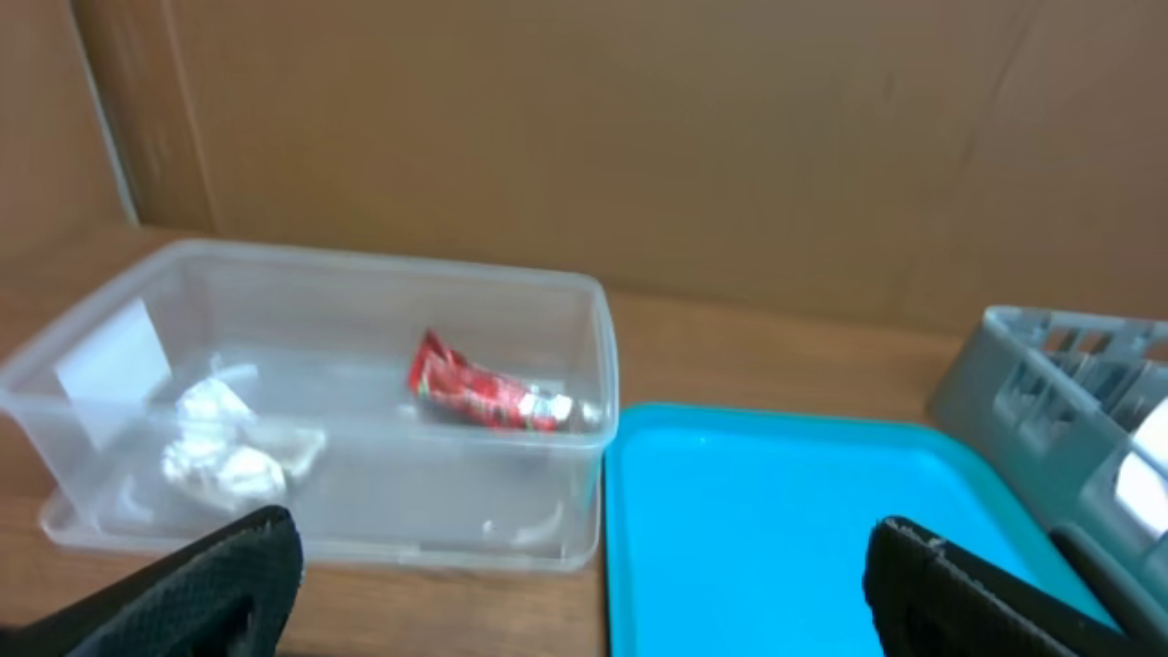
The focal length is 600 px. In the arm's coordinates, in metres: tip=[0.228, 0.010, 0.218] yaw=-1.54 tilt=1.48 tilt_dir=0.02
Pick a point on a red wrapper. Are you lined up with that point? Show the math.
Red wrapper: at (493, 398)
Going straight down, the gripper lands: below the image
Gap right in the image ≈ -0.041 m
Gap up in the image ≈ 0.292 m
Image right, in the arm's axes = (cos(yaw), sin(yaw)) = (cos(-1.54), sin(-1.54)) = (0.031, -1.000)
Image up, in the arm's axes = (-sin(yaw), cos(yaw)) = (1.000, 0.031)
Move = gap right × image right + gap up × image up = -0.041 × (0.031, -1.000) + 0.292 × (1.000, 0.031) = (0.291, 0.050) m
New position = tip + move = (0.228, 0.010) + (0.291, 0.050) = (0.519, 0.060) m
Length of the move = √(0.291² + 0.050²) = 0.295 m
Lined up (within 0.02 m)? 0.295 ≥ 0.02, so no
